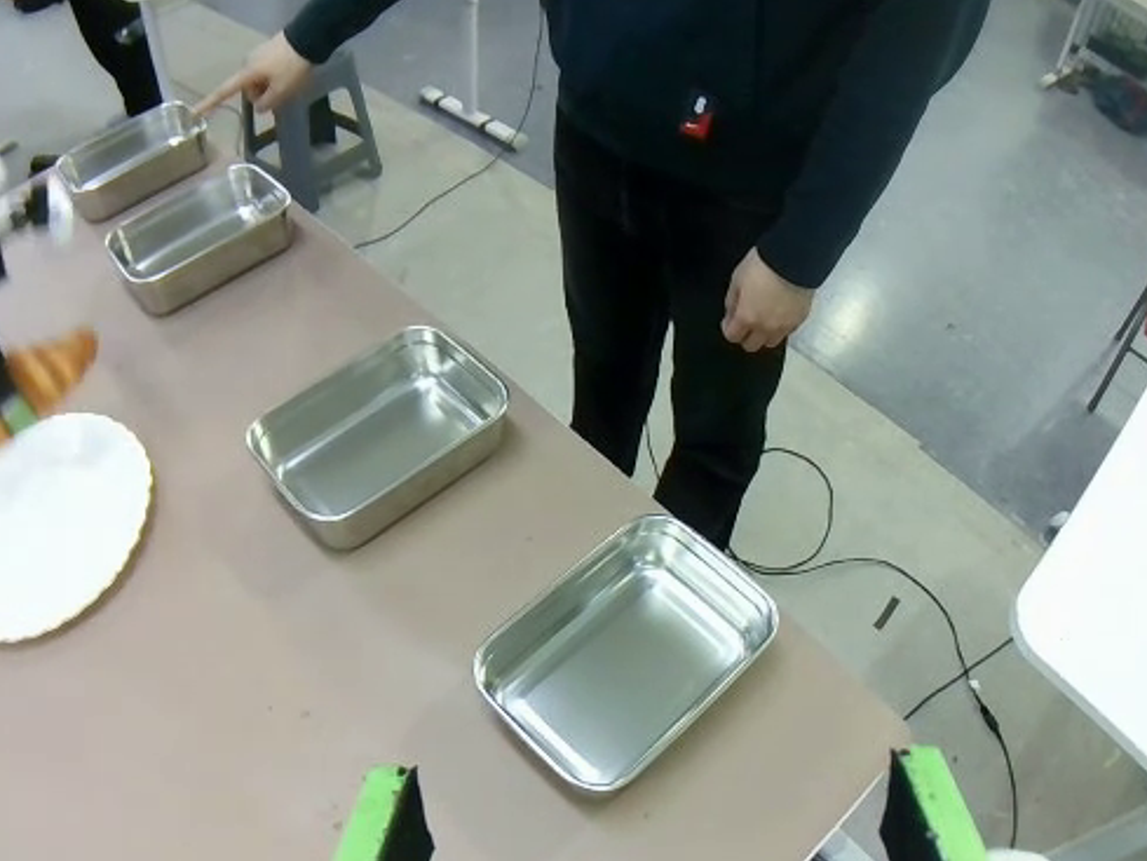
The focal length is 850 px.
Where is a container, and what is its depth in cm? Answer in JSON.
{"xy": [622, 655], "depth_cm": 59.3}
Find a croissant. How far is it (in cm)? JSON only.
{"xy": [50, 369], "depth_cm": 53.0}
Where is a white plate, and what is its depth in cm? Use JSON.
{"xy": [38, 529], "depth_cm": 59.8}
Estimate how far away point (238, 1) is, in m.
3.123
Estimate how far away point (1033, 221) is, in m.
2.513
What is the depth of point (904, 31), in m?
0.561
